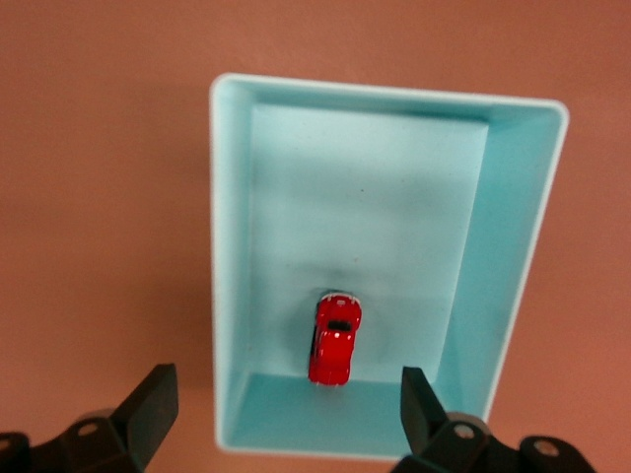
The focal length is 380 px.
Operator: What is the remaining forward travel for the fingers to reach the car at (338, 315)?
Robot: About 210mm, forward only.
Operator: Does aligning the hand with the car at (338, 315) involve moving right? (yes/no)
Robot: Yes
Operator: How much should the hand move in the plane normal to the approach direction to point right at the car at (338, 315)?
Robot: You'd move 33mm to the right and 42mm down.
